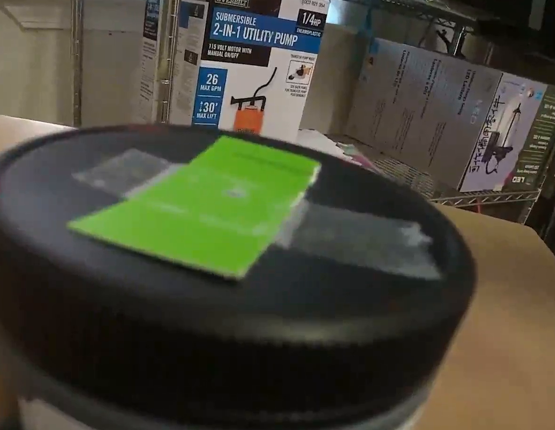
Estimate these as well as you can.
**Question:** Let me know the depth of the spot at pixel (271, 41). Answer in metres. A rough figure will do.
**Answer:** 0.69 metres

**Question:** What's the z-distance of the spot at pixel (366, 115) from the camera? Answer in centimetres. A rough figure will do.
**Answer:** 139 centimetres

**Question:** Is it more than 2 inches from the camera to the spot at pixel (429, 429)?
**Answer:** Yes

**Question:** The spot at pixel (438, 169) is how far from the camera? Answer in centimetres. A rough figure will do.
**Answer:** 121 centimetres

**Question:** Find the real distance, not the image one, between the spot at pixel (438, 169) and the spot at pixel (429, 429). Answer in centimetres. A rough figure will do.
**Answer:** 114 centimetres

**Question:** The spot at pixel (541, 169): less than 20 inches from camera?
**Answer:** No

